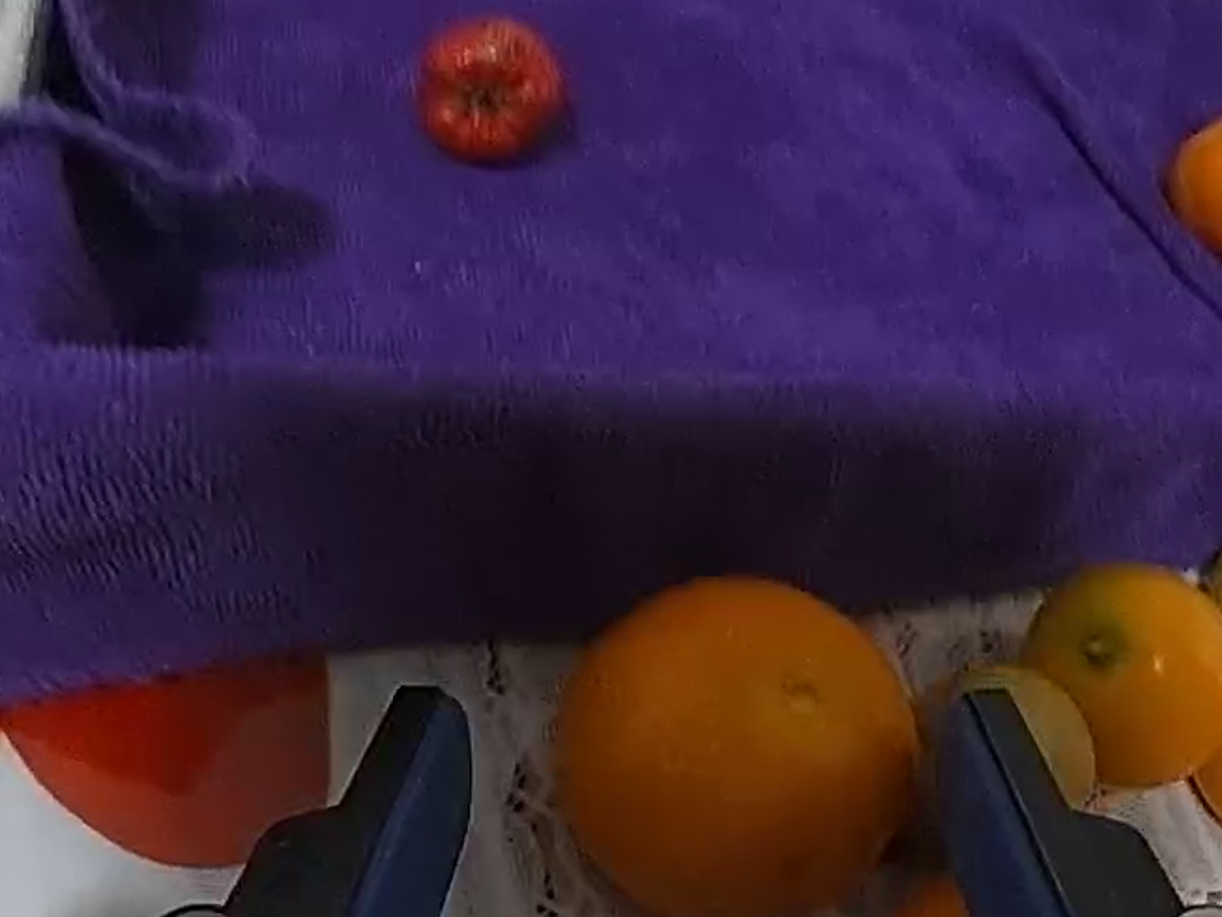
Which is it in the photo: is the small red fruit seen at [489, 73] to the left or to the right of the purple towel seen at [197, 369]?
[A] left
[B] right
B
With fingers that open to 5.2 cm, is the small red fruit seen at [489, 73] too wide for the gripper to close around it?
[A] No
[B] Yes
A
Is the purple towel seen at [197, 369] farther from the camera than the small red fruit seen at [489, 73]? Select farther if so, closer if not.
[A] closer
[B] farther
A
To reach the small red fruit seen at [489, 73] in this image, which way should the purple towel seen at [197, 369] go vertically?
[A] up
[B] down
A
